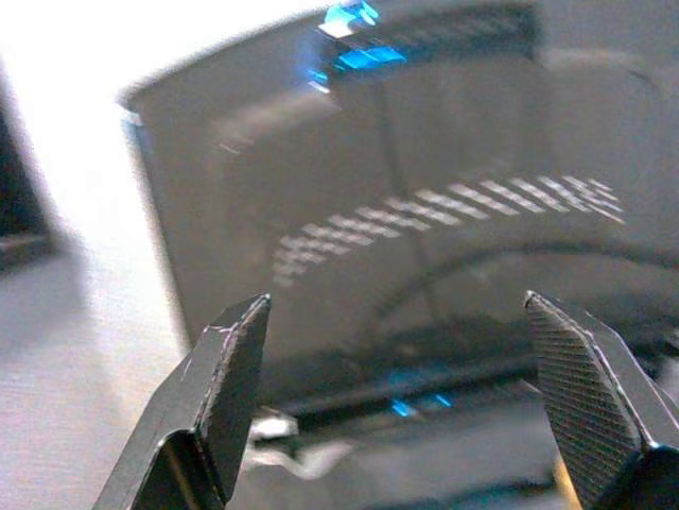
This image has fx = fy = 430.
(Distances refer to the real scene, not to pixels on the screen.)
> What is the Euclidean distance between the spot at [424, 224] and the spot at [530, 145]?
95 mm
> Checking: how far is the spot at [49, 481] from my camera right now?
369 mm
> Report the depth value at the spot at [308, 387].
349 mm
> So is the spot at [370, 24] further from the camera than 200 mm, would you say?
Yes
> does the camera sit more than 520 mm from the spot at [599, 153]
No
